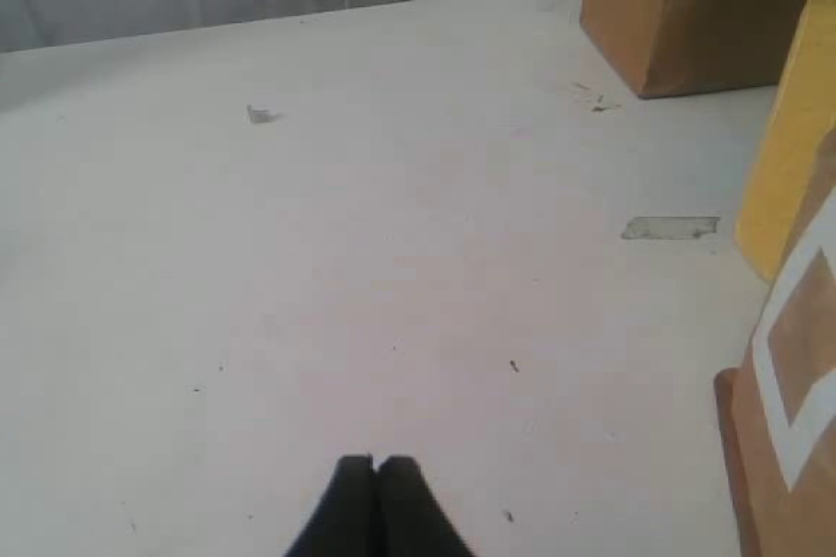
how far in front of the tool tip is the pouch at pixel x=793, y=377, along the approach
0.109 metres along the approach axis.

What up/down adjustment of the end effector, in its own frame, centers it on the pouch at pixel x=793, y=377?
It's 0.028 metres down in the gripper's frame.

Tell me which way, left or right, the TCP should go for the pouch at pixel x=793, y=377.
right

